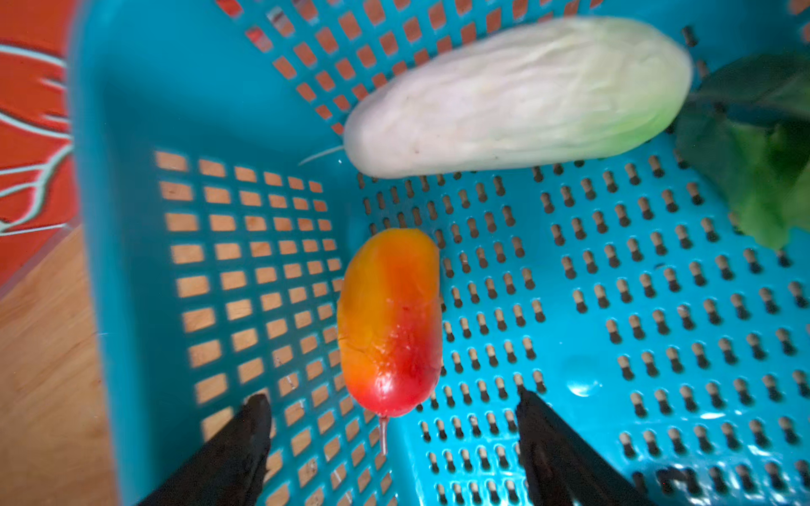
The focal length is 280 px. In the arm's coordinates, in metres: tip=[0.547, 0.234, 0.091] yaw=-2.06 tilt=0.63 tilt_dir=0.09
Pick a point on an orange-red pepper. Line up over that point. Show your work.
Orange-red pepper: at (391, 323)
Going straight down, the gripper lands at: (412, 380)
Gap right in the picture: about -0.008 m
Gap up in the picture: about 0.021 m
Picture right, in the arm's axes = (cos(yaw), sin(yaw)) = (cos(-2.06), sin(-2.06)) = (-0.470, -0.883)
Picture up, in the arm's axes = (-sin(yaw), cos(yaw)) = (0.883, -0.470)
Move = gap right * picture right + gap up * picture up = -0.008 * (-0.470, -0.883) + 0.021 * (0.883, -0.470) = (0.022, -0.003) m
New position = tip + move = (0.547, 0.234) + (0.022, -0.003) = (0.569, 0.231) m
Length of the move = sqrt(0.022^2 + (-0.003)^2) = 0.022 m
Lined up already (within 0.02 m)? 0.022 >= 0.02, so no
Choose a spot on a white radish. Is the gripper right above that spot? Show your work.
White radish: at (517, 95)
Going straight down, the gripper lands at: (412, 380)
Gap right in the picture: about 0.041 m
Gap up in the picture: about 0.099 m
Picture right, in the arm's axes = (cos(yaw), sin(yaw)) = (cos(-2.06), sin(-2.06)) = (-0.470, -0.883)
Picture up, in the arm's axes = (-sin(yaw), cos(yaw)) = (0.883, -0.470)
Move = gap right * picture right + gap up * picture up = 0.041 * (-0.470, -0.883) + 0.099 * (0.883, -0.470) = (0.068, -0.083) m
New position = tip + move = (0.547, 0.234) + (0.068, -0.083) = (0.615, 0.151) m
Length of the move = sqrt(0.068^2 + (-0.083)^2) = 0.107 m
Lined up (within 0.02 m)? 0.107 >= 0.02, so no
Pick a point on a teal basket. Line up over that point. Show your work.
Teal basket: at (110, 131)
Going straight down, the gripper lands at: (412, 380)
Gap right in the picture: about -0.079 m
Gap up in the picture: about 0.084 m
Picture right, in the arm's axes = (cos(yaw), sin(yaw)) = (cos(-2.06), sin(-2.06)) = (-0.470, -0.883)
Picture up, in the arm's axes = (-sin(yaw), cos(yaw)) = (0.883, -0.470)
Move = gap right * picture right + gap up * picture up = -0.079 * (-0.470, -0.883) + 0.084 * (0.883, -0.470) = (0.111, 0.030) m
New position = tip + move = (0.547, 0.234) + (0.111, 0.030) = (0.658, 0.264) m
Length of the move = sqrt(0.111^2 + 0.030^2) = 0.115 m
Lined up already (within 0.02 m)? 0.115 >= 0.02, so no
